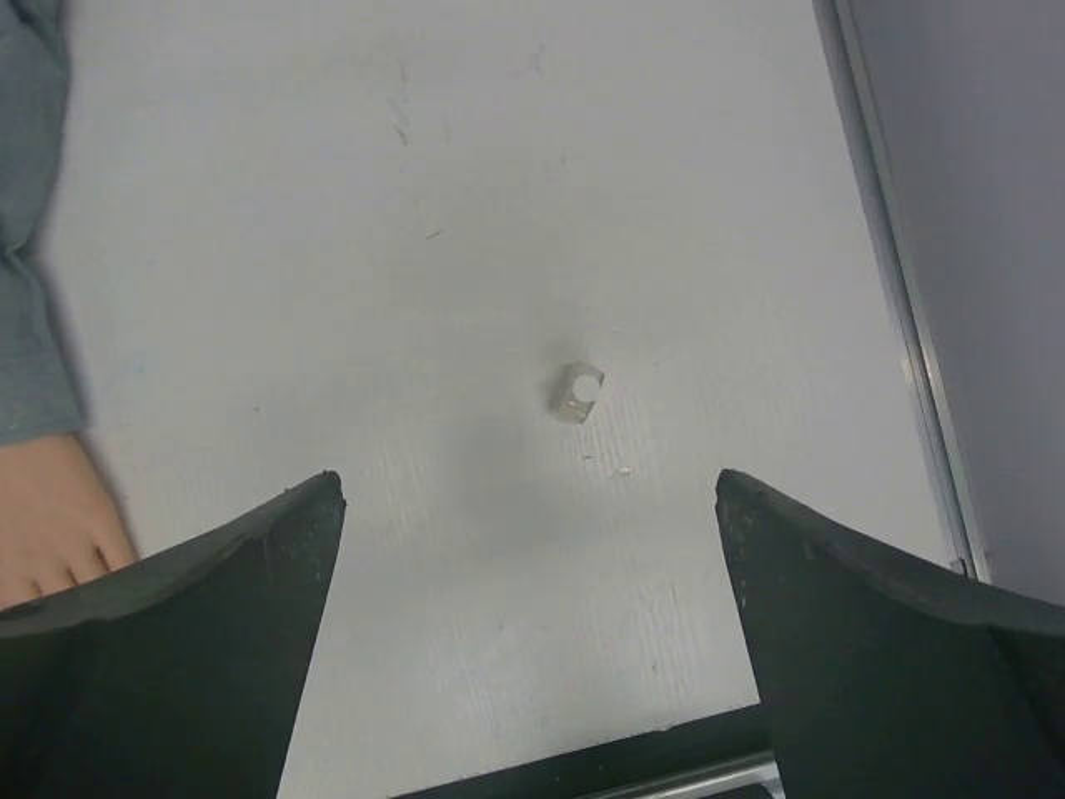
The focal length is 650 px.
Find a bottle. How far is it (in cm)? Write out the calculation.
Position in the image: (578, 393)
Edges: (563, 420), (590, 366)
Span in the image = sqrt((590 - 563)^2 + (420 - 366)^2) = 60 px
True span ≈ 3.9 cm
Depth = focal length * true span / span in the image = 650 * 3.9 / 60 = 42.2 cm
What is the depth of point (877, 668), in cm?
8.1
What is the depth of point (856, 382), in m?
0.436
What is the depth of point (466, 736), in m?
0.417
